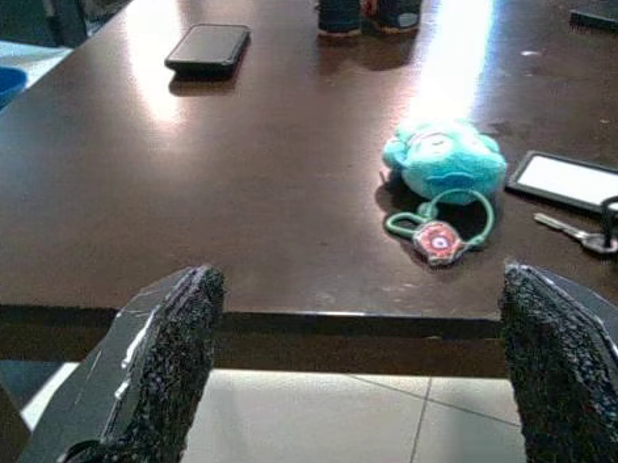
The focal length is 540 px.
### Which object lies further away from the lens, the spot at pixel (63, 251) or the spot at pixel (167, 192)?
the spot at pixel (167, 192)

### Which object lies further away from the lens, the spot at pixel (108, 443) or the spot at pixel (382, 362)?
the spot at pixel (382, 362)

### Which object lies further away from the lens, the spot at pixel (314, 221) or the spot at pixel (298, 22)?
the spot at pixel (298, 22)

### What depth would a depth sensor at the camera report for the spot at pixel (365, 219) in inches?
14.3 inches

